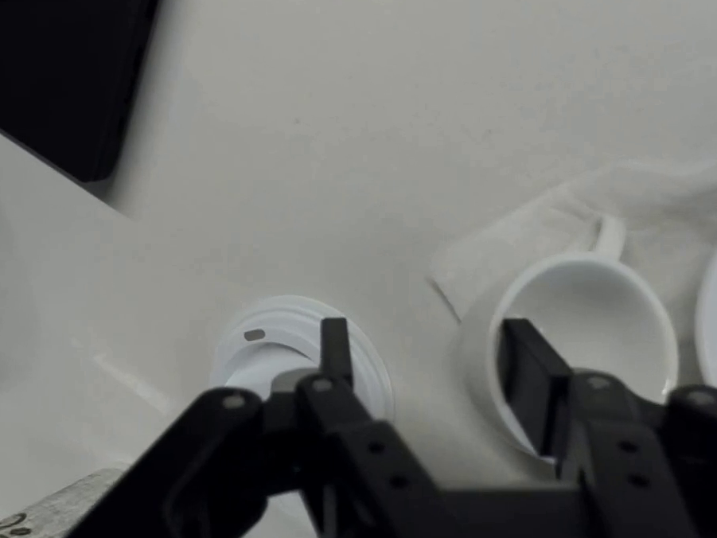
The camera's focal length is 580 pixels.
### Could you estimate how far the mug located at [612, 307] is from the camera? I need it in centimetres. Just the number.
20.1

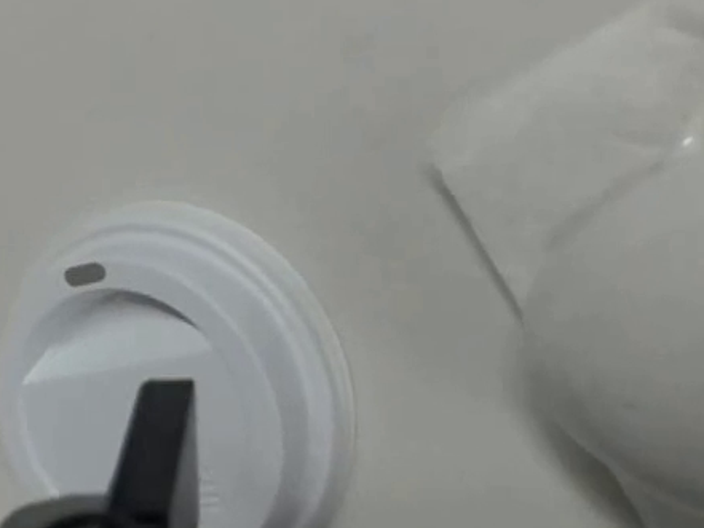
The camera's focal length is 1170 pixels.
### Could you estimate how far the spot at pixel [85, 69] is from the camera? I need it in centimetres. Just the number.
26.8

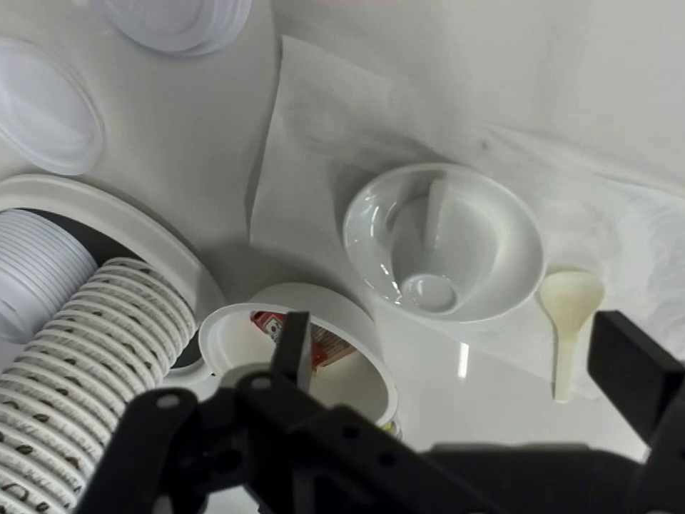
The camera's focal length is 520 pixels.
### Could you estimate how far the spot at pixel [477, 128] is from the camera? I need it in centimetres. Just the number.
26.6

